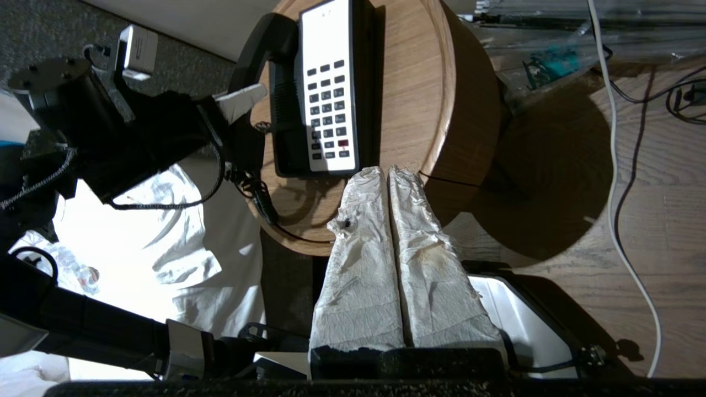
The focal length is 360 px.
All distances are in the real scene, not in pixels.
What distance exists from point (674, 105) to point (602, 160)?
0.156 m

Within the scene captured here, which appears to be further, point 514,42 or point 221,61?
point 221,61

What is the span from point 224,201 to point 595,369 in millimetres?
849

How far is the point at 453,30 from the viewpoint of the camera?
0.357 meters

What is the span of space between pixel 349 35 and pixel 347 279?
13.95 inches

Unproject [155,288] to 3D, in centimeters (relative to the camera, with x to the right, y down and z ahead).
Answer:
(-46.0, 20.6, 81.0)

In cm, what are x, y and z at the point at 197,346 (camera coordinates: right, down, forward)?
(-27.4, 25.6, 61.0)

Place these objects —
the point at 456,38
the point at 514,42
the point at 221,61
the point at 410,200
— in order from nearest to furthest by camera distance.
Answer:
the point at 410,200 < the point at 456,38 < the point at 514,42 < the point at 221,61

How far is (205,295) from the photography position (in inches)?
33.93

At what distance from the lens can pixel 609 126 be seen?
2.512 ft

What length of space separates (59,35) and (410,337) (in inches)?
33.72

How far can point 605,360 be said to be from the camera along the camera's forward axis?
590mm

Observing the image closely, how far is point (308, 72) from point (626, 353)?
85.9 centimetres

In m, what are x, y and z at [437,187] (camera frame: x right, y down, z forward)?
(0.092, -0.014, 0.399)

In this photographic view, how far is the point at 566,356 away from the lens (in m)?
0.594

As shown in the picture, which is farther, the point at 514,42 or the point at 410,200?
the point at 514,42

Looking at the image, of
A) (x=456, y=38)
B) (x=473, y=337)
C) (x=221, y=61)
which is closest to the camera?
(x=473, y=337)

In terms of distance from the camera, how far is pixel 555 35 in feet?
2.272

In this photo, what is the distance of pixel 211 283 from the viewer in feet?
2.856

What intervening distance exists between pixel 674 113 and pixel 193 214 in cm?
103.8

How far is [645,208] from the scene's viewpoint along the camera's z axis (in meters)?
0.723

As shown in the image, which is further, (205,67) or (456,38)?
(205,67)

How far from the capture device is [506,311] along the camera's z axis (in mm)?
651
